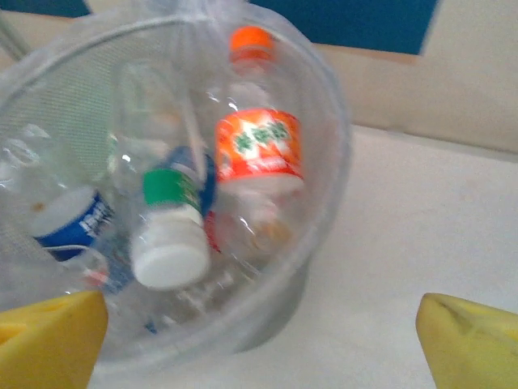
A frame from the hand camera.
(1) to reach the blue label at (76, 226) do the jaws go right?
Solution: No.
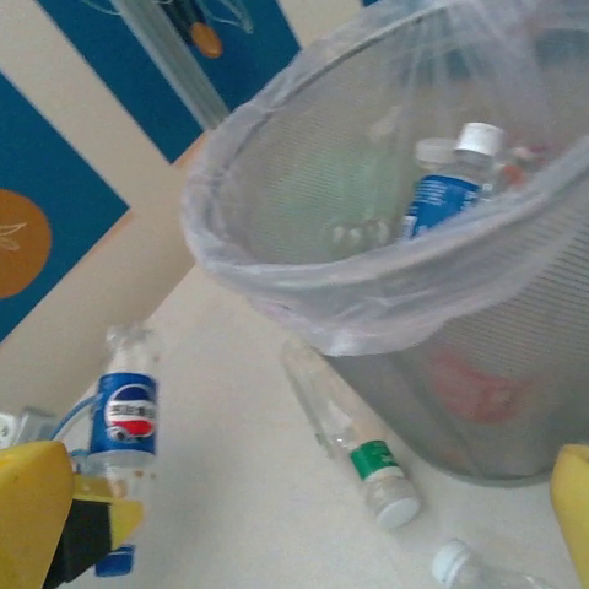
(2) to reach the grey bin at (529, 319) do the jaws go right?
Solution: Yes.
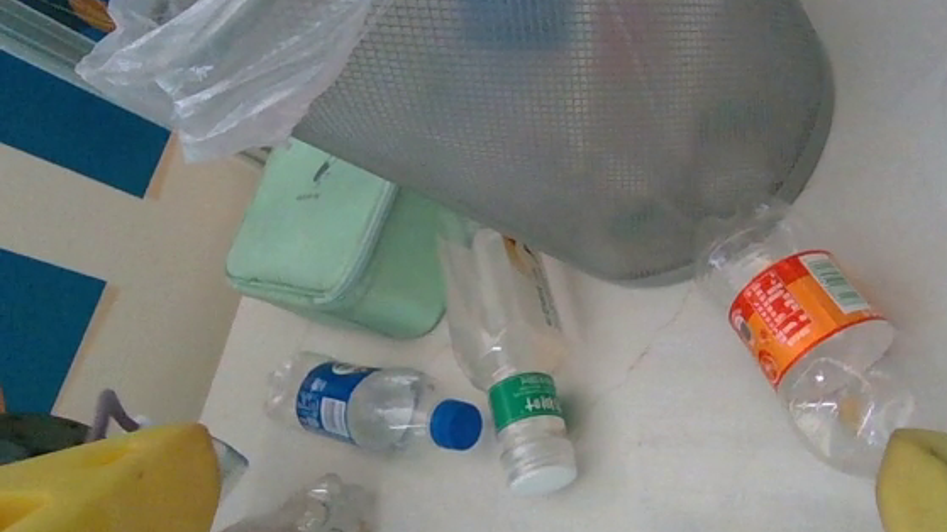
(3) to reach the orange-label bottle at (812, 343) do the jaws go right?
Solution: Yes.
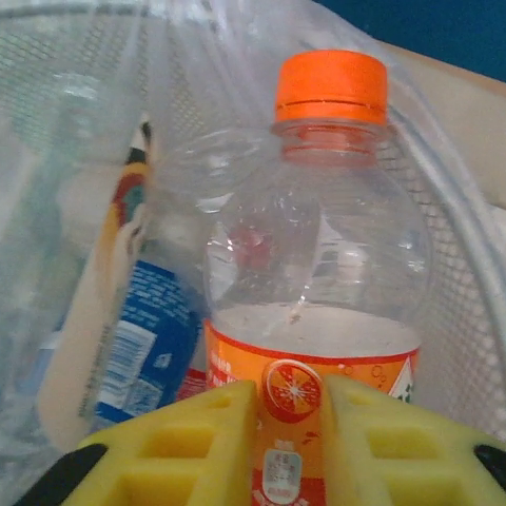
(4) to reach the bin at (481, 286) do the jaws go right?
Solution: Yes.
